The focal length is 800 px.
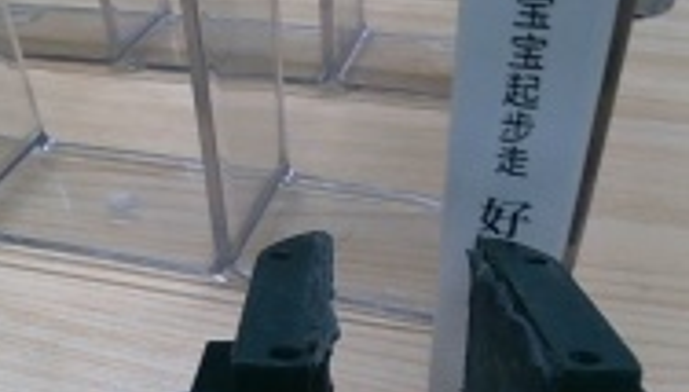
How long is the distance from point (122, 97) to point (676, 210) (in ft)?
0.600

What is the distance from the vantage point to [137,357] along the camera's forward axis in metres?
0.185

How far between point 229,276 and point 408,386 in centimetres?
5.7

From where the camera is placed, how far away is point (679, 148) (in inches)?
9.62

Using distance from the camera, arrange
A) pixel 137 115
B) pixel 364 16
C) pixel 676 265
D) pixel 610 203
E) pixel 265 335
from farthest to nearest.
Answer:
pixel 364 16, pixel 137 115, pixel 610 203, pixel 676 265, pixel 265 335

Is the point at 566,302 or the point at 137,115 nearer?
the point at 566,302

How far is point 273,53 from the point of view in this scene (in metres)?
0.206

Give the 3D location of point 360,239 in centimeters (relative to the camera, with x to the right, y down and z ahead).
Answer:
(0.4, 1.2, 21.3)

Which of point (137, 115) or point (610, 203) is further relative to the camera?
point (137, 115)

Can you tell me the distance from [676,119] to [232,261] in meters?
0.151

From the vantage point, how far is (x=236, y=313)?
0.195 metres

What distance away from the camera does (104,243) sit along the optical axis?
0.217 m

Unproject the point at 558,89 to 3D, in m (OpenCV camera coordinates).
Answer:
(0.028, -0.014, 0.106)

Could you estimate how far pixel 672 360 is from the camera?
0.178 meters

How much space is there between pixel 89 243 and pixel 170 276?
2.8cm

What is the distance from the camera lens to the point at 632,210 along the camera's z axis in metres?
0.222

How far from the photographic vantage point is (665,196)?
226mm

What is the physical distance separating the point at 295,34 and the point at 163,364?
16.2cm

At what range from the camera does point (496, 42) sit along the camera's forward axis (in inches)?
4.11

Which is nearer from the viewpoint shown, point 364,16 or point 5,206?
point 5,206

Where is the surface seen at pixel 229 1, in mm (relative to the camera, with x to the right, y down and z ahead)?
(-24, -41, 173)

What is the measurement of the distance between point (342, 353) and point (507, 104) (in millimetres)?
94

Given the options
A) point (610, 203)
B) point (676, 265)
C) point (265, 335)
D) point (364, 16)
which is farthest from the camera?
point (364, 16)
